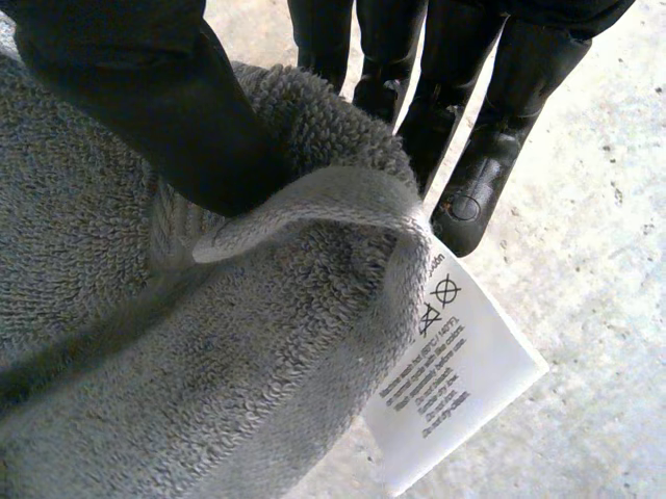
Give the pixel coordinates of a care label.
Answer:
(458, 365)

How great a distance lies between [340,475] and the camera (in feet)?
2.27
